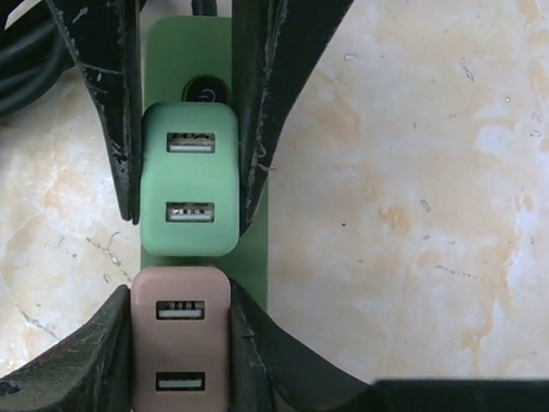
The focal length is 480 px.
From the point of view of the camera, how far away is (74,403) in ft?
0.199

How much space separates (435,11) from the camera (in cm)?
22.5

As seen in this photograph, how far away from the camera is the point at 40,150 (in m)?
0.187

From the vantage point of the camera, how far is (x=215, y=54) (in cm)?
17.4

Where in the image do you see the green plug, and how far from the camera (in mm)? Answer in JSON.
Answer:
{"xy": [188, 183], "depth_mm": 120}

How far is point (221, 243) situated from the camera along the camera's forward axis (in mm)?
121

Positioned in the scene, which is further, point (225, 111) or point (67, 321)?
point (67, 321)

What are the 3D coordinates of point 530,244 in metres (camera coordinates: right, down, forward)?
(0.109, 0.017, 0.225)

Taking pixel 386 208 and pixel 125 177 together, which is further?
pixel 386 208

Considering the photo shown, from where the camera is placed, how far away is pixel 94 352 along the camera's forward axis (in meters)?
0.086

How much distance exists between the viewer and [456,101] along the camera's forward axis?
223mm

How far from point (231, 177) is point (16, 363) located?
0.422 feet

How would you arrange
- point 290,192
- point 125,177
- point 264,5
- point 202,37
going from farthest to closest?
point 290,192
point 202,37
point 125,177
point 264,5

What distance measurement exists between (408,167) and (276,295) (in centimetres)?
7.8

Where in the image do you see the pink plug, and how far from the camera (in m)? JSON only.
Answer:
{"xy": [180, 344], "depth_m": 0.117}

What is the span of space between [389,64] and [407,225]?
69mm

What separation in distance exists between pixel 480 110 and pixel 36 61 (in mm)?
184

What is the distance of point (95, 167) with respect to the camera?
19.0 cm

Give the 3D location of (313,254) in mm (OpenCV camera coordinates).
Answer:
(16, 20, 205)
